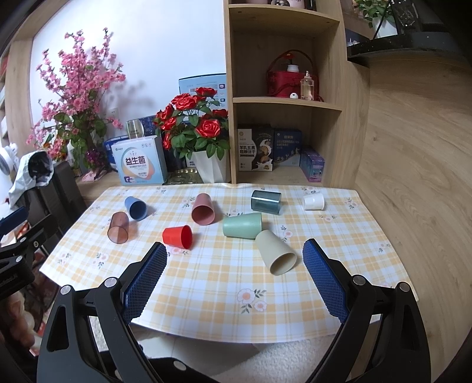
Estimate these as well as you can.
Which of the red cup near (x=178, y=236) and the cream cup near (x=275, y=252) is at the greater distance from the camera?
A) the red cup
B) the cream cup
A

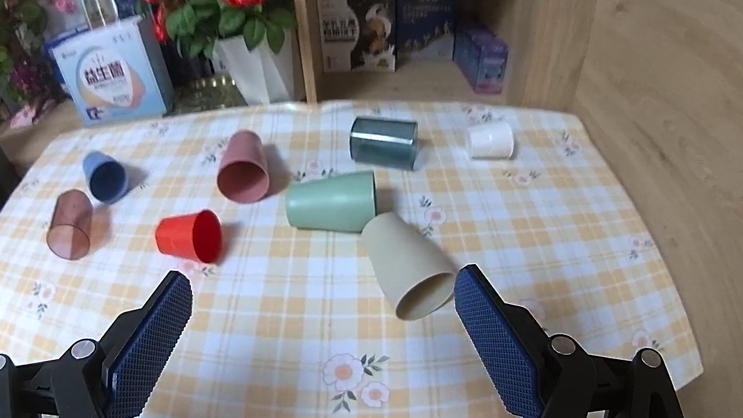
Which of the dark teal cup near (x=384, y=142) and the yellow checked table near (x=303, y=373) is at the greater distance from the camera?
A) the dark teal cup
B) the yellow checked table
A

